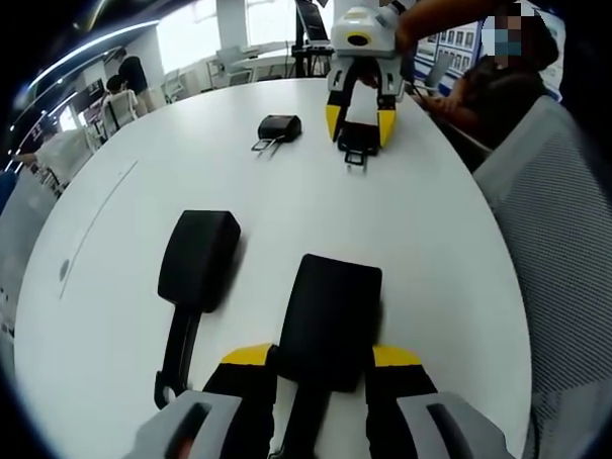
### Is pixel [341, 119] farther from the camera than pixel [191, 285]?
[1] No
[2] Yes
2

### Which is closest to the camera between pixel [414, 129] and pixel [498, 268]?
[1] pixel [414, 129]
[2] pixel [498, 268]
2

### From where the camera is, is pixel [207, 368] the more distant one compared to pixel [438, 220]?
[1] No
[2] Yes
1

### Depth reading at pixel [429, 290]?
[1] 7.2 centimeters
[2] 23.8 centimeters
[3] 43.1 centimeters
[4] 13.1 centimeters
4

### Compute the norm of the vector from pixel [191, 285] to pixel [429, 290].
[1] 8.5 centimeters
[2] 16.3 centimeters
2

